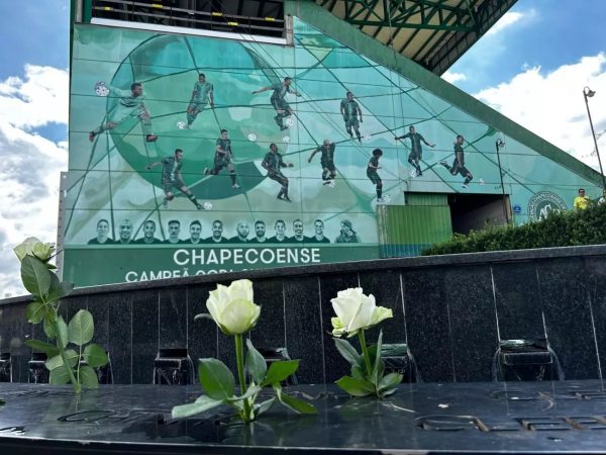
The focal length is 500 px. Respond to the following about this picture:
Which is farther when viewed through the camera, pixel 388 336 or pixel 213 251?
pixel 213 251

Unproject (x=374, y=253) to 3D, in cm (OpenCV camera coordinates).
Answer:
(293, 106, 2047)

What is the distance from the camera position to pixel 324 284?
13.6 ft

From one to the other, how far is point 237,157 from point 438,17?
1728cm

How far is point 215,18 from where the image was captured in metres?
21.8

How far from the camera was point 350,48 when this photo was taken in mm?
21531

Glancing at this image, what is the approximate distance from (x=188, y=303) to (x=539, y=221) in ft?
21.8

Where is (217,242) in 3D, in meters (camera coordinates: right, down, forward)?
(-3.24, 0.56, 18.89)

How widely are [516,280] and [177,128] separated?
56.7 feet

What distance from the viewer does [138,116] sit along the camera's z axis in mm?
18797

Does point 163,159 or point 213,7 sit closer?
point 163,159

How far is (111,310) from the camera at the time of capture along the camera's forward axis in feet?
16.7

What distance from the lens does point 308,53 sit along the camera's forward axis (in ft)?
69.2

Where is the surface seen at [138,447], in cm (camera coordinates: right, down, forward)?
(-40, 54, 122)

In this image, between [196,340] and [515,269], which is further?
[196,340]

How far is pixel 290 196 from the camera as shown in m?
19.9

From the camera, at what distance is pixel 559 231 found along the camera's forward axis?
7957 mm

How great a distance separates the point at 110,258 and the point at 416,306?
15.9m

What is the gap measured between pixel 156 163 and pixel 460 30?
65.6 ft

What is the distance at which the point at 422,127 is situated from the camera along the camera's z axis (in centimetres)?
2158

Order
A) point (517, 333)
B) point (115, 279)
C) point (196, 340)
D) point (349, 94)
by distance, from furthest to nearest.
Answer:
point (349, 94), point (115, 279), point (196, 340), point (517, 333)

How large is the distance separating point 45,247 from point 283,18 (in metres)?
22.3

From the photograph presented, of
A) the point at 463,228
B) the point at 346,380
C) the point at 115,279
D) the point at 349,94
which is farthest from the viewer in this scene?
the point at 463,228
